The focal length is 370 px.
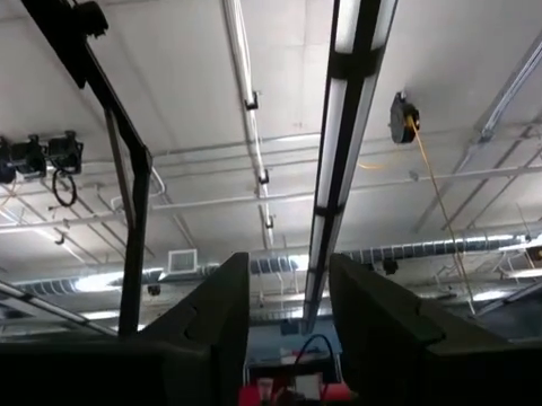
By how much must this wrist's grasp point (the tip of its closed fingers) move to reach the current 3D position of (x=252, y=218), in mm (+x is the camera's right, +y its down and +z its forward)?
(-224, 153, 4012)

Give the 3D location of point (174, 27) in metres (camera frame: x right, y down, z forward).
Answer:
(-0.572, -1.035, 2.114)

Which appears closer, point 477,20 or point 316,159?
point 477,20

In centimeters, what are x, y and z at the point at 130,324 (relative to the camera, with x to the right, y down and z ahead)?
(-31.7, 27.2, 79.8)

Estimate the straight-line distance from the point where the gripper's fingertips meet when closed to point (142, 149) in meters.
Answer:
0.969

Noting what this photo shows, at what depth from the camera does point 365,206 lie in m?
4.203

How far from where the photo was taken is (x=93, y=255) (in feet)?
14.481

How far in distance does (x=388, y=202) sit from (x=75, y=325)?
440.8 centimetres

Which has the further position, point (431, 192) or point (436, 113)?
point (431, 192)

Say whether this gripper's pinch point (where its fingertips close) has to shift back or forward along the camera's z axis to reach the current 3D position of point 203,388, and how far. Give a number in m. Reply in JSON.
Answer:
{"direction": "back", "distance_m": 0.060}

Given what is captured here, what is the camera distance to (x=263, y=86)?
254.7cm

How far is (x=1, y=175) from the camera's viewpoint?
265.7 cm

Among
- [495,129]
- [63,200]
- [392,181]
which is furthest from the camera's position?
[392,181]

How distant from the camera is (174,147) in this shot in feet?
9.900

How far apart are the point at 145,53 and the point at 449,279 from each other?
17.176 feet

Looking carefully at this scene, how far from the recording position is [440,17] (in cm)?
230.0

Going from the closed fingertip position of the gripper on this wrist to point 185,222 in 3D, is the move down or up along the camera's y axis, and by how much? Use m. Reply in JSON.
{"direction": "down", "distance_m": 0.205}

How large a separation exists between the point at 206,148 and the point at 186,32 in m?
1.074

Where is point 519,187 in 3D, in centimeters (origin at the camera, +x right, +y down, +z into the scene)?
(270.3, -16.6, 408.3)

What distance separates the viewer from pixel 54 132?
269.6cm

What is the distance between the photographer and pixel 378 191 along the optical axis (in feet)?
12.967

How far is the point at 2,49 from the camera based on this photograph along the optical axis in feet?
6.794

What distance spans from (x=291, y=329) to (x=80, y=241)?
132.45 inches

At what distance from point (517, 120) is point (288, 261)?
108.55 inches

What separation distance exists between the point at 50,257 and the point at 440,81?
14.768 ft

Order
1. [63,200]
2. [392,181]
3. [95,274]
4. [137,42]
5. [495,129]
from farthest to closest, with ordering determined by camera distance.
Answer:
[95,274]
[392,181]
[495,129]
[63,200]
[137,42]

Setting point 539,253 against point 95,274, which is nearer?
point 95,274
